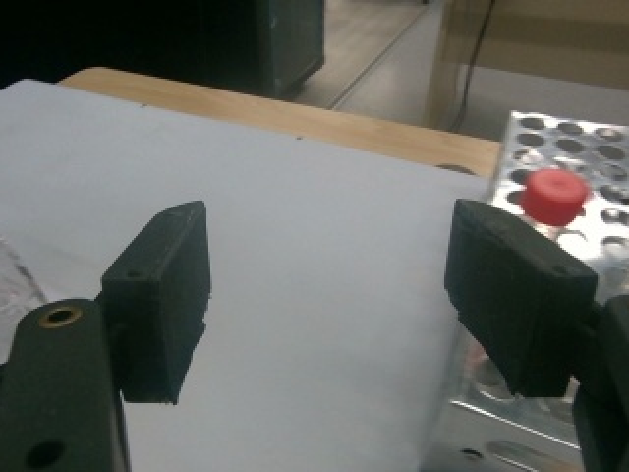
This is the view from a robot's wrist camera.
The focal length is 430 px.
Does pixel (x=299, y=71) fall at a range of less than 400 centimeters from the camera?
yes
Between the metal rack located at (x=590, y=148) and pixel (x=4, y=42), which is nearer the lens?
the metal rack located at (x=590, y=148)
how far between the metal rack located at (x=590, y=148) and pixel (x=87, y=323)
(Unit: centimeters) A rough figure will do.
31 centimeters
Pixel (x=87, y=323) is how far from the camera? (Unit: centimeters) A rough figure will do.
7 centimeters
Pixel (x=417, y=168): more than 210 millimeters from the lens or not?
yes
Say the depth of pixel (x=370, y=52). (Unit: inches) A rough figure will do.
95 inches
